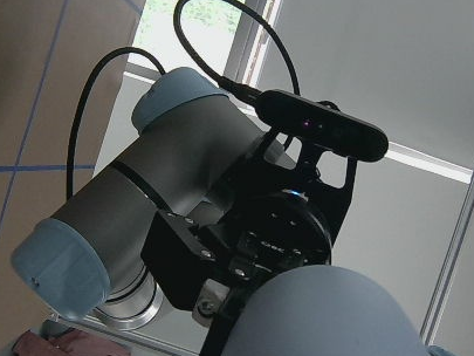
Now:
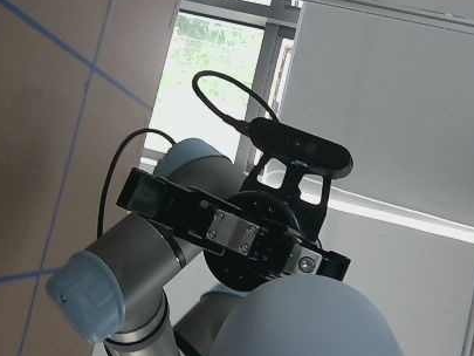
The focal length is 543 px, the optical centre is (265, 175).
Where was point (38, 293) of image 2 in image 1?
[15, 192]
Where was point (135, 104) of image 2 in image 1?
[123, 4]
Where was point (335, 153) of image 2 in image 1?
moved
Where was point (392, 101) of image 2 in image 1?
[389, 31]
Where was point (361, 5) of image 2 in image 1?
out of view
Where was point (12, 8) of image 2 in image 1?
out of view
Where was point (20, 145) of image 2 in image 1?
out of view
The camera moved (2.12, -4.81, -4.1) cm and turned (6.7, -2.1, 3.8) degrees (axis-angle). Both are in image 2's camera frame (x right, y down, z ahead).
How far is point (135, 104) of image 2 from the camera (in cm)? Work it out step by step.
Same point in image 1: (123, 4)
Lens distortion: small
With the camera's turn undone = (123, 4) rotated by (-6.7, 2.1, -3.8) degrees = (139, 81)
Disparity in y = 81 - 104 = -23 px
Pixels from centre = 81 - 175 = -94 px
Depth = (focal length × move down - pixels from centre × move ahead) / disparity = (543 × (-4.81) - (-94) × (-4.1)) / (-23) = (-2611.83 - 385.4) / (-23) = -2997.23 / (-23) = 130.3 cm
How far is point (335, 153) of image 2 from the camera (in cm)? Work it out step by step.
Same point in image 1: it moved, so can't triangulate
Estimated depth ≈ 44.8 cm
